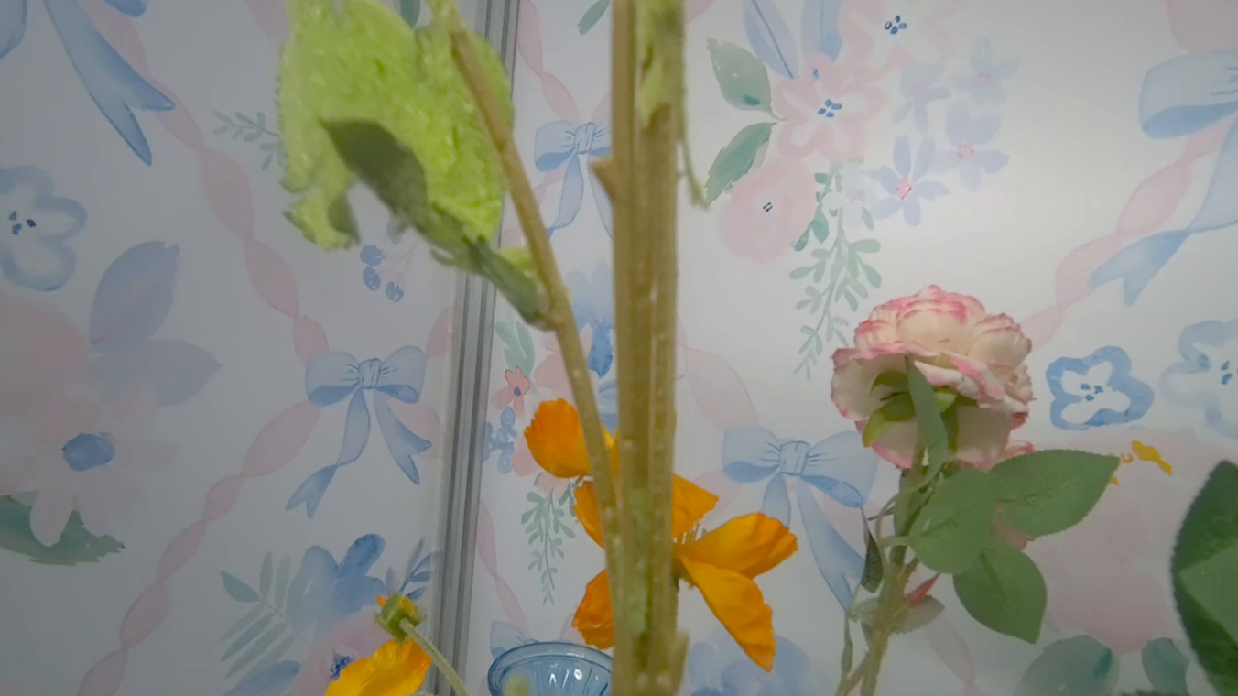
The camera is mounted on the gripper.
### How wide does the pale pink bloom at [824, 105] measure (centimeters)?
Roughly 9.7 cm.

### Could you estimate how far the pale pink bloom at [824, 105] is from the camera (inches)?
Roughly 21.6 in.

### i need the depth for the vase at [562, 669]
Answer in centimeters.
Roughly 46.4 cm.

